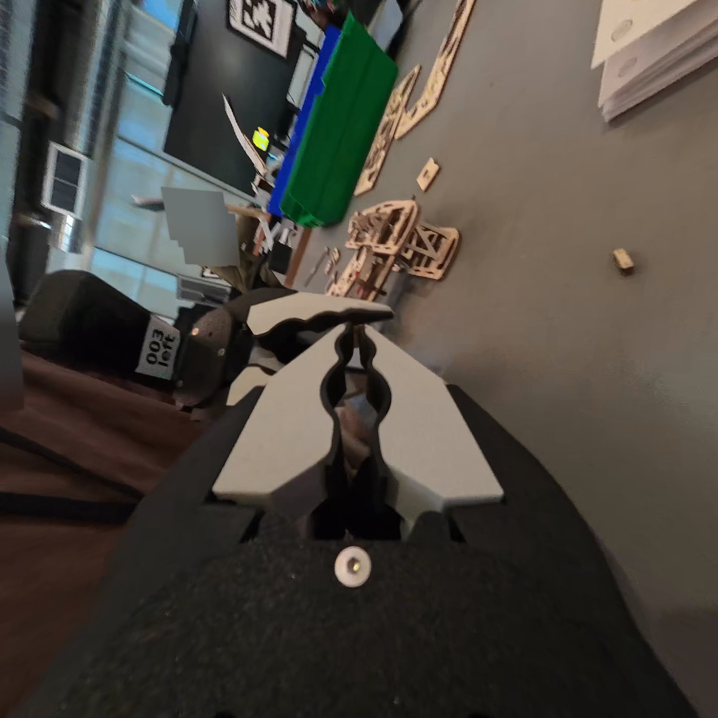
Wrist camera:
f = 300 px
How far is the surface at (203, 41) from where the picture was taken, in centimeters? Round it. Depth: 292 centimeters.
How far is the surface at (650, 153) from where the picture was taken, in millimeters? Around 126 millimeters.
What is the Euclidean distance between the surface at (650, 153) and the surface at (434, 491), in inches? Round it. They're about 7 inches apart.
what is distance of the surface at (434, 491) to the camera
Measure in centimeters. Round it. I'd say 6 centimeters.
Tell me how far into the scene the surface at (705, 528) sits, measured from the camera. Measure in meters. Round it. 0.09 meters or so.
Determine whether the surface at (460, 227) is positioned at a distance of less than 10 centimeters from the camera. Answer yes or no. No.
